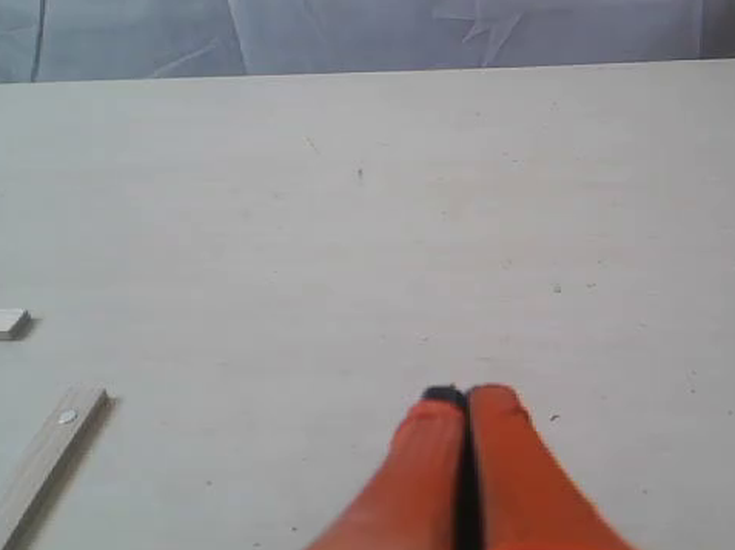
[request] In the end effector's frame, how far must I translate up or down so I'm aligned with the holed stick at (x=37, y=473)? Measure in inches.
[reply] Down: 5.4 in
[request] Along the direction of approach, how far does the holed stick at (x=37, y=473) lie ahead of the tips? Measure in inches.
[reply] Around 6.8 in
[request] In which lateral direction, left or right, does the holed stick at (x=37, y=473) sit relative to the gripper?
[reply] Left
